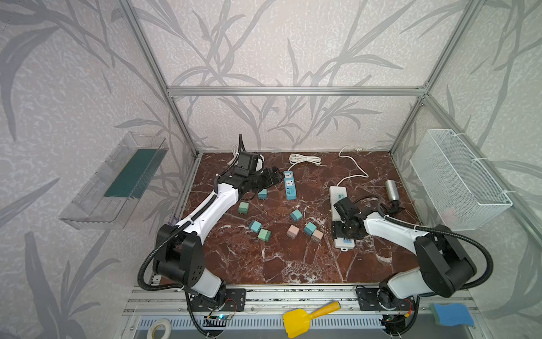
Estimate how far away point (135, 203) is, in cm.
63.9
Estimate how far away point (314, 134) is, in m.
1.209
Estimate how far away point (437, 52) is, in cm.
86.2
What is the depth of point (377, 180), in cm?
112.0
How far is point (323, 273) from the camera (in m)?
0.820
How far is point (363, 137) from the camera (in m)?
1.223
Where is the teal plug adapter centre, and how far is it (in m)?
(296, 215), 0.959 m
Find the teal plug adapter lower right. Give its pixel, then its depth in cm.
(310, 228), 91.8 cm
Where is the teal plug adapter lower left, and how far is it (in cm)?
(255, 226), 92.5 cm
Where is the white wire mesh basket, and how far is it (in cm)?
(467, 195), 63.2 cm
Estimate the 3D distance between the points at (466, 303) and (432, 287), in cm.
47.9
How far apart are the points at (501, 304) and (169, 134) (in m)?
1.453
